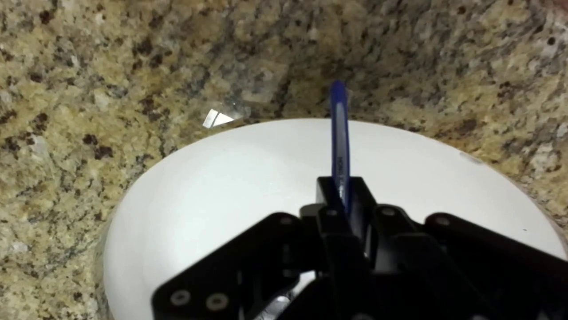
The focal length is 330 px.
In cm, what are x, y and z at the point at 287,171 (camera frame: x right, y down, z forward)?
(0.3, 0.7, 22.8)

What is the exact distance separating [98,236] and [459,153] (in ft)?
0.86

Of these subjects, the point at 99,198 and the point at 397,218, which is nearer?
the point at 397,218

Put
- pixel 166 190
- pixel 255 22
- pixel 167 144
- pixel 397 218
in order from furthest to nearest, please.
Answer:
pixel 166 190 → pixel 167 144 → pixel 255 22 → pixel 397 218

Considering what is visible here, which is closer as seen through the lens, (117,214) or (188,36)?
(188,36)

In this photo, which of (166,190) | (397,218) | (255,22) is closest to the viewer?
(397,218)

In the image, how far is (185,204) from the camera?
0.26 m

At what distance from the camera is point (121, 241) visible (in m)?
0.27

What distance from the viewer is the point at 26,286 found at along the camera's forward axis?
0.26 m

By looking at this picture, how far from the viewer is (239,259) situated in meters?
0.10

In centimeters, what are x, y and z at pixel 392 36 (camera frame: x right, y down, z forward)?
(6.3, -7.3, 19.0)

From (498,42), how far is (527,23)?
18mm

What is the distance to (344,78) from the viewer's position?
0.20m

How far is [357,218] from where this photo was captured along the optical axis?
0.478 ft

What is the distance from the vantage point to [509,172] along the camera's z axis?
0.709ft

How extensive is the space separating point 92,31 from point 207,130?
87 mm

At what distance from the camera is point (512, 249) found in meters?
0.10

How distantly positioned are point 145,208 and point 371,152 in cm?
17.9

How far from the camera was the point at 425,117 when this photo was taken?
20.5 cm

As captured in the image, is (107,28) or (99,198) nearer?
(107,28)

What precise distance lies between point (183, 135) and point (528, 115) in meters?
0.22

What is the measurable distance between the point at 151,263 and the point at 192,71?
0.18 meters

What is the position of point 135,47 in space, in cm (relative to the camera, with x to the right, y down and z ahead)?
(-8.9, -6.8, 19.5)
